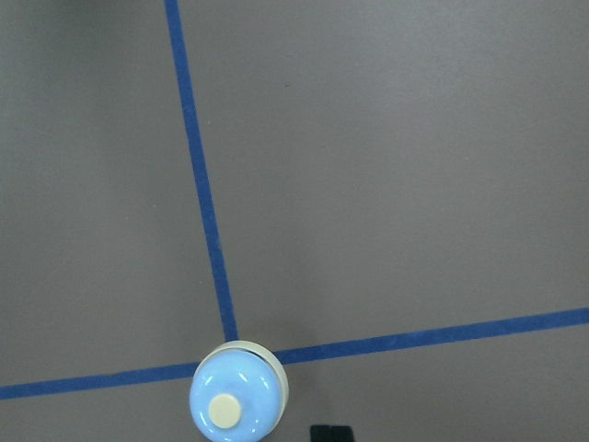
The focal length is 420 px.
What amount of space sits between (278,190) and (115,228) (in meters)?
0.111

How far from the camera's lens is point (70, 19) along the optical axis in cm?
27.8

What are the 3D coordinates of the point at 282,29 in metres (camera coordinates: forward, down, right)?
(0.264, -0.118, -0.007)

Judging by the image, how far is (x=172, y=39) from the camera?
272 millimetres

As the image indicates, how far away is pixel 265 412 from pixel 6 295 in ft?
0.642

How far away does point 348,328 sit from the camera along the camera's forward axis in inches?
10.32

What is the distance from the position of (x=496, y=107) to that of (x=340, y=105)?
92 millimetres

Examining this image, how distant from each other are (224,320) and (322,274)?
0.069 m

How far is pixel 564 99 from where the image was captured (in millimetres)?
248

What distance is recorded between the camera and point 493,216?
0.830 feet

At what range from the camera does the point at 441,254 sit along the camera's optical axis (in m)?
0.256

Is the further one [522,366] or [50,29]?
[50,29]

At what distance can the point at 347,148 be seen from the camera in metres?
0.261

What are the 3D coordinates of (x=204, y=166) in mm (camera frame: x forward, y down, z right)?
(271, -34, -57)

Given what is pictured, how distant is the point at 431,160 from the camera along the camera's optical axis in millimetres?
256

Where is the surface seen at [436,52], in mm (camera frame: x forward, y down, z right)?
(255, -101, 85)

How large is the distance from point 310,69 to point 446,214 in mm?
122

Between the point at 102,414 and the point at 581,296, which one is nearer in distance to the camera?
the point at 581,296

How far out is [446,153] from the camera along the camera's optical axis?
0.837 feet

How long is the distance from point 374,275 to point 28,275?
0.229m
